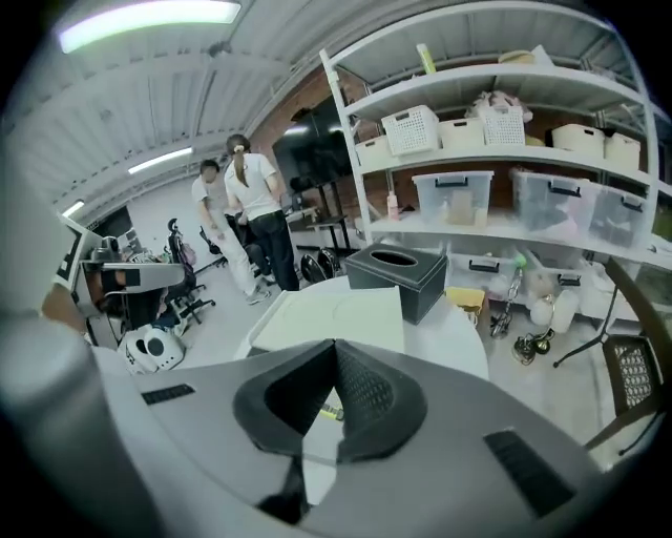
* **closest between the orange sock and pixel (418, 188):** No orange sock in this image
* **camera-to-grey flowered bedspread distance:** Grey flowered bedspread not found
